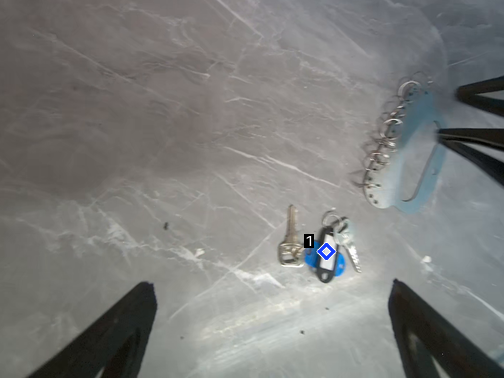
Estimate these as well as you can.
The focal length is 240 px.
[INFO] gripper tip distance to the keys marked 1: 16 cm
